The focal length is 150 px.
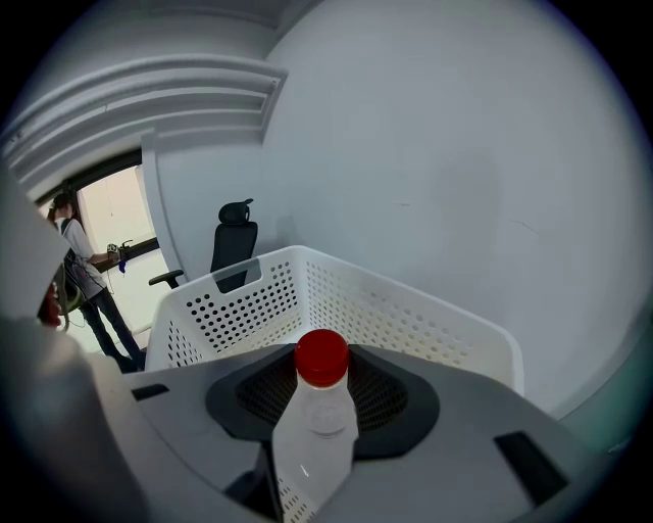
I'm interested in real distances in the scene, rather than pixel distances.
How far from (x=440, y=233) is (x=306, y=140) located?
35.05 inches

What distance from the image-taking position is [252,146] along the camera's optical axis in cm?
110.0

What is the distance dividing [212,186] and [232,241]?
23.88 inches

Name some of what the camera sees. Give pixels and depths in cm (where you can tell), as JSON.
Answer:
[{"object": "basket", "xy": [408, 305], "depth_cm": 17.4}, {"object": "red cap", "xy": [321, 358]}]

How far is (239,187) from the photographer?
45.95 inches

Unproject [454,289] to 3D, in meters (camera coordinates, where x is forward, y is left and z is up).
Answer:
(0.515, -0.514, -0.093)

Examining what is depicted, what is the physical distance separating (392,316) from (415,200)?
52.7 centimetres

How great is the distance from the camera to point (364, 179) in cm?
64.1

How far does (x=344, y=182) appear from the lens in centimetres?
72.4

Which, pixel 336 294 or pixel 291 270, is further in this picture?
pixel 291 270

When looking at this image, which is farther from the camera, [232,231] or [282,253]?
[232,231]

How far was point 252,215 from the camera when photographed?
1.32m

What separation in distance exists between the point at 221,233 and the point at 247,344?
39.02 inches

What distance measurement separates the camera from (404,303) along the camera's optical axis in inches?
6.99

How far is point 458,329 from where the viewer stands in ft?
0.43

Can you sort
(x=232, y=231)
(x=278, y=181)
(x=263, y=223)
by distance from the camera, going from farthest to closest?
(x=263, y=223) → (x=278, y=181) → (x=232, y=231)

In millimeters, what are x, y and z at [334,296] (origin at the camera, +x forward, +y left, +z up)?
(272, -14, -54)

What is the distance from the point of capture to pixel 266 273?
0.27 metres
